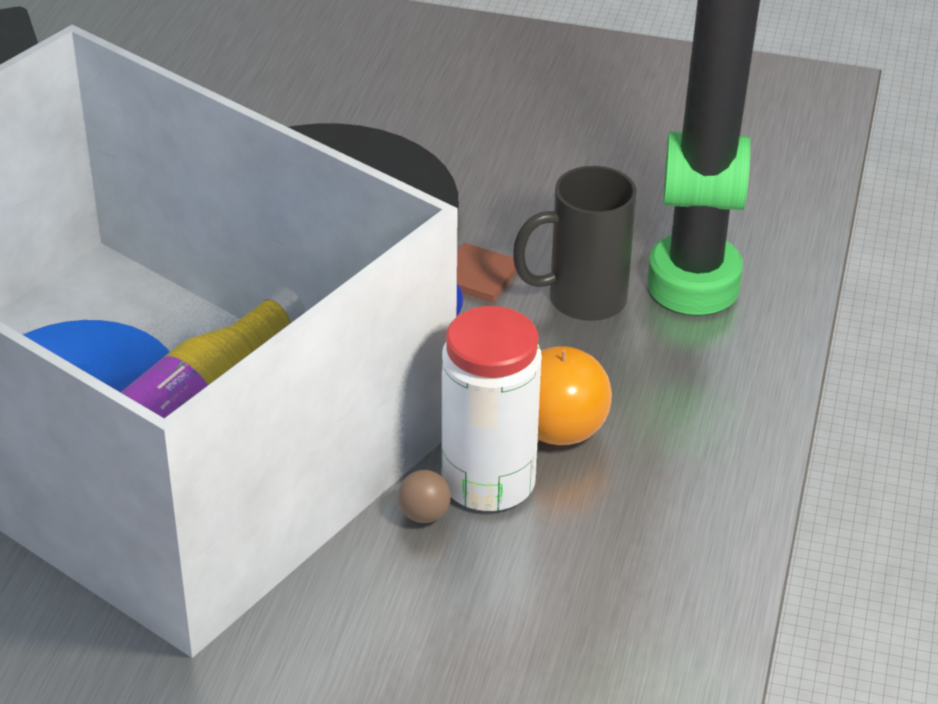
Q: How much depth separates the ball near 424,496 from the tile near 483,271? Tell me briefly.
A: Roughly 0.25 m farther from the camera.
Q: Does the gap between the lens and the spot at 465,411 exceed 3 m? Answer yes or no.
A: no
Q: Depth of the mug near 585,242 from the viewer? Answer in a sentence.
A: It's about 1.62 m away.
Q: What distance separates the spot at 141,322 from the camera? Tell me briefly.
A: Looks like 1.66 m.
Q: Tell me how far into the scene the jar near 490,407 sits, measured from the camera. Tell me briefly.
A: Around 1.43 m.
